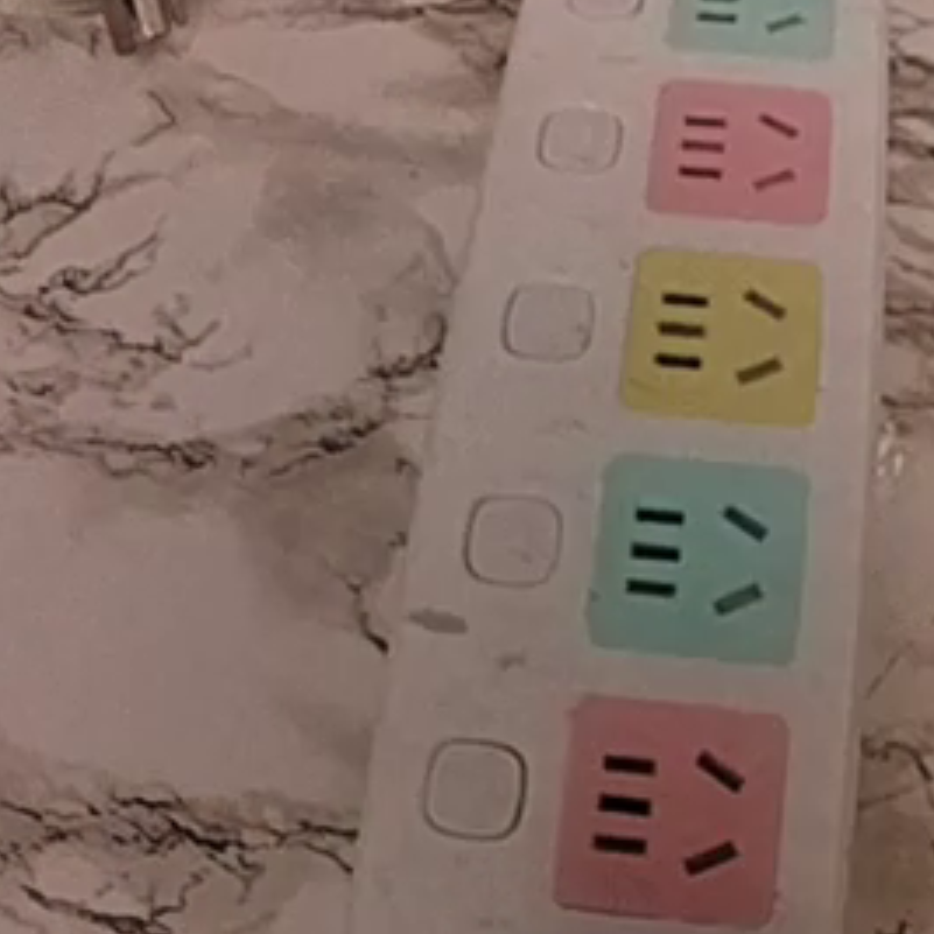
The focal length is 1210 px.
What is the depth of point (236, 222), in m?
0.255
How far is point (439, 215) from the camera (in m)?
0.253
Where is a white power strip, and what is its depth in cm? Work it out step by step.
Pixel: (610, 795)
Edges: (418, 520), (863, 569)
Apparent size = √((863 − 418)² + (569 − 520)²) = 448 px
True size ≈ 7.5 cm
Depth = focal length × true size / apparent size = 1210 × 7.5 / 448 = 20.3 cm
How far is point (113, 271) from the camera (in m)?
0.253
